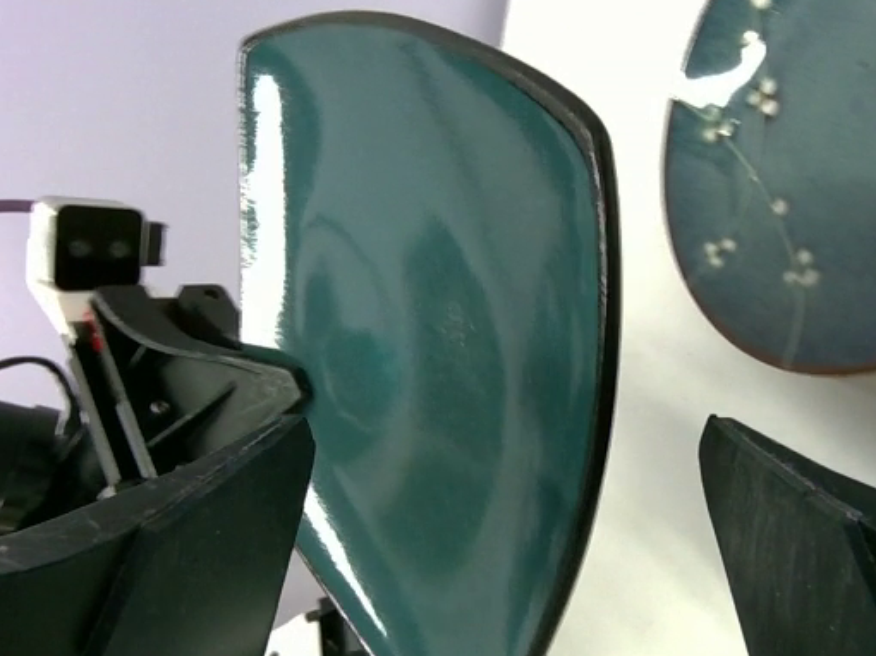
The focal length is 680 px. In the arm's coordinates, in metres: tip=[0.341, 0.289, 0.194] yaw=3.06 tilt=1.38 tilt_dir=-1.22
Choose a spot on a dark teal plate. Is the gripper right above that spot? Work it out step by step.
Dark teal plate: at (440, 352)
Spot straight below the gripper: (502, 426)
Gap right in the picture ~ -0.016 m
Gap up in the picture ~ 0.020 m
Picture right, in the arm's axes = (cos(yaw), sin(yaw)) = (cos(3.06), sin(3.06)) = (-0.997, 0.082)
Picture up, in the arm's axes = (-sin(yaw), cos(yaw)) = (-0.082, -0.997)
Move = gap right * picture right + gap up * picture up = -0.016 * (-0.997, 0.082) + 0.020 * (-0.082, -0.997) = (0.014, -0.021) m
Target = tip + move = (0.341, 0.289) + (0.014, -0.021) = (0.355, 0.268) m
Distance to move = sqrt(0.014**2 + (-0.021)**2) = 0.025 m
Lined up (within 0.02 m)? 0.025 >= 0.02, so no
